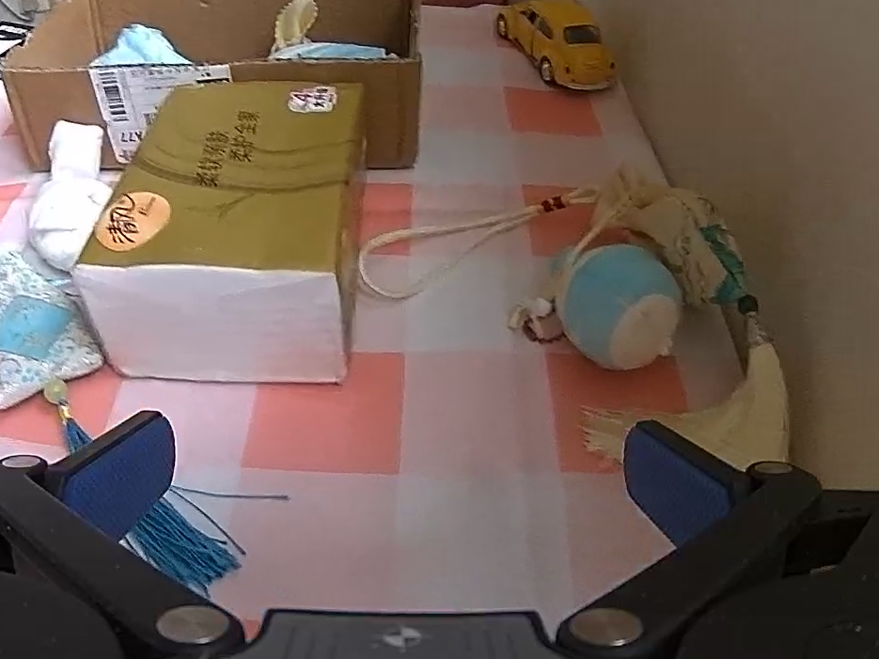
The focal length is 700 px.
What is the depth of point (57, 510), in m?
0.07
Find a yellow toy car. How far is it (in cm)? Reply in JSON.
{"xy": [554, 33], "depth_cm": 43.0}
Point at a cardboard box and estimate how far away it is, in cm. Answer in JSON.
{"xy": [214, 16], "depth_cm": 43.3}
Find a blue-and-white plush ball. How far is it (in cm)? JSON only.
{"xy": [616, 296], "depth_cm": 24.0}
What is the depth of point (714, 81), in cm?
31.1
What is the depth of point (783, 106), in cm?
24.6
